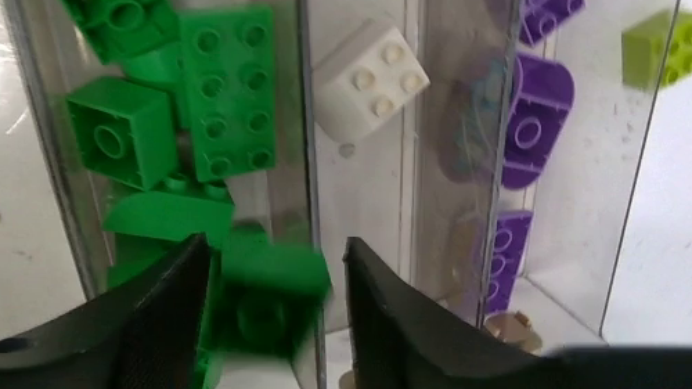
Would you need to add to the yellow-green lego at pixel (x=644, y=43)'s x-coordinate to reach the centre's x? no
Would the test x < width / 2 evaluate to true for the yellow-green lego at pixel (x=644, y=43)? no
